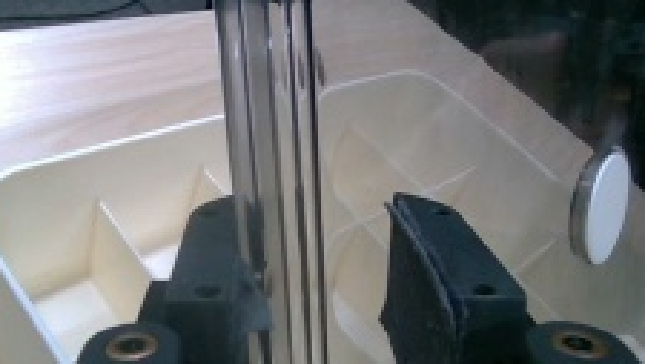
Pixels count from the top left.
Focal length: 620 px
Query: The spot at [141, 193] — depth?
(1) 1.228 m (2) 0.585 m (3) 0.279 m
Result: 3
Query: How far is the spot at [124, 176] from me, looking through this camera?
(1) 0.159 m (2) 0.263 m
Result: 2
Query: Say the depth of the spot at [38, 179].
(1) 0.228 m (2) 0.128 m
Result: 1
